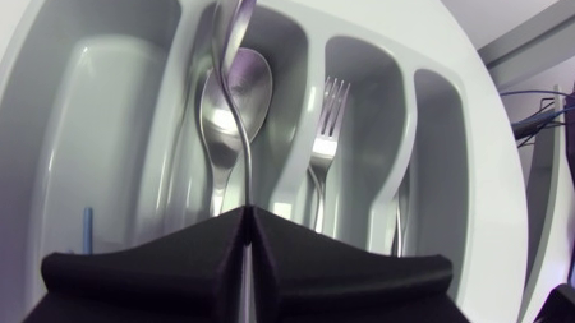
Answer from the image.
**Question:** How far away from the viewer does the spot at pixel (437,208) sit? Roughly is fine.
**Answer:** Somewhere near 0.19 m.

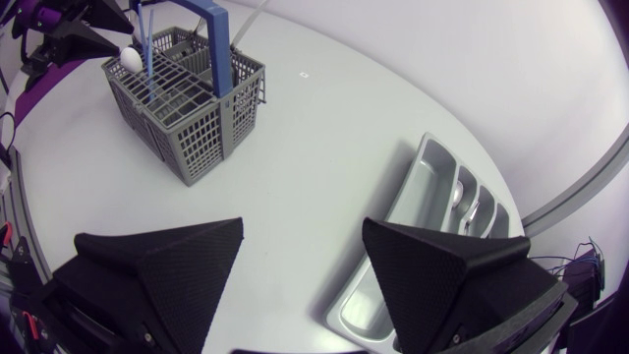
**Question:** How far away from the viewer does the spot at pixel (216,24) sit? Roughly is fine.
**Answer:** Somewhere near 0.15 m.

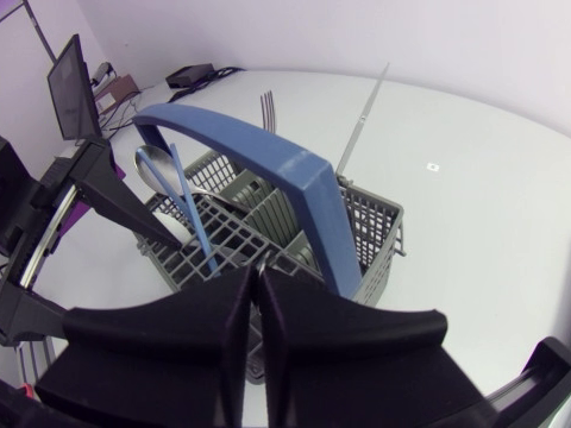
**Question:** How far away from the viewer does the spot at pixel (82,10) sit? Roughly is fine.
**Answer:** Somewhere near 1.37 m.

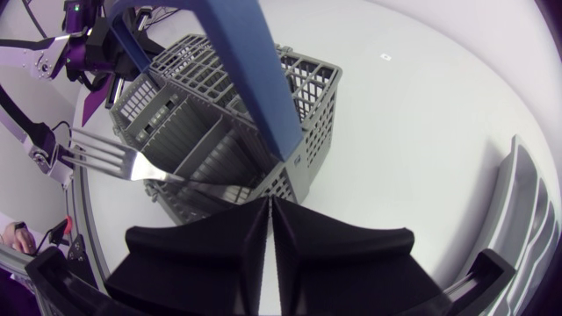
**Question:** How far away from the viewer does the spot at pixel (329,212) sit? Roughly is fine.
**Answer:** Somewhere near 0.20 m.

